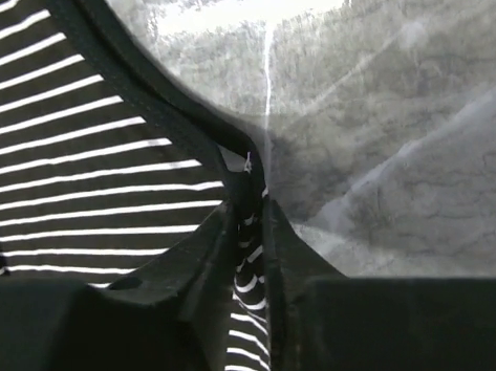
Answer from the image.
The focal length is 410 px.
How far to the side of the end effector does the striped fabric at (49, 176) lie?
9.5cm to the left.
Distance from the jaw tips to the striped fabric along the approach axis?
3.3cm.
